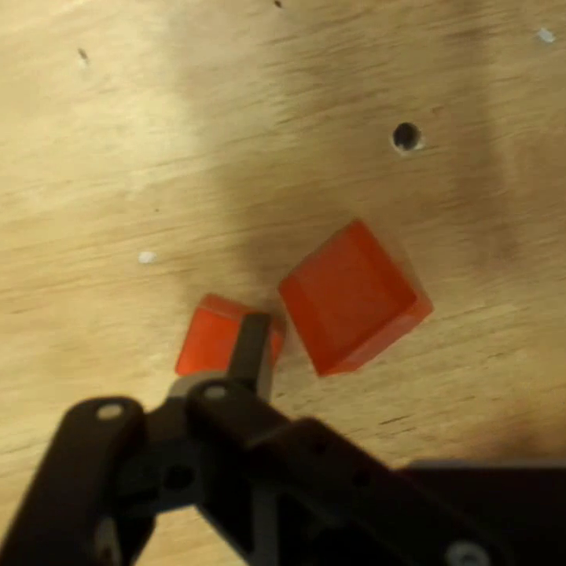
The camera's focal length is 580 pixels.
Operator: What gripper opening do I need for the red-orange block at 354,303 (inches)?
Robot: 1.6in
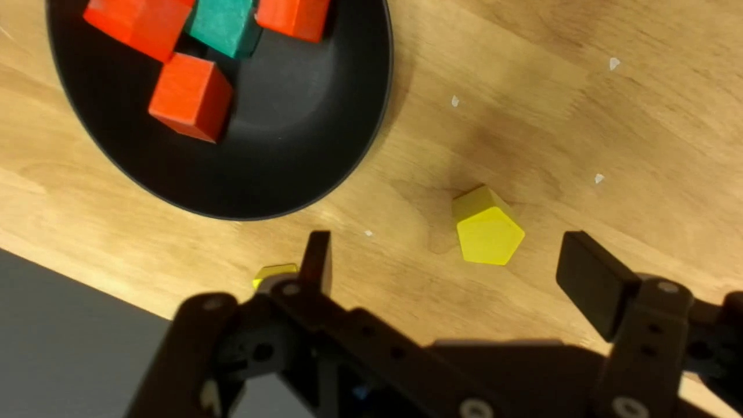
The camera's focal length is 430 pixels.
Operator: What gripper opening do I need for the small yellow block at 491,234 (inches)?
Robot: 1.3in
